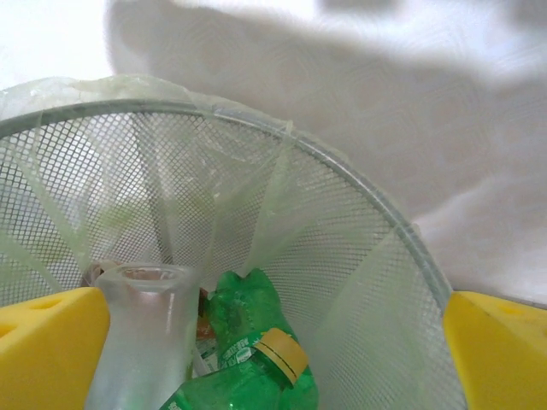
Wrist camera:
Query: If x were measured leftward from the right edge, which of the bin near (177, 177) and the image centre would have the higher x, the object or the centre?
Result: The object
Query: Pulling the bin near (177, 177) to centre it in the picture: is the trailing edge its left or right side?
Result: Left
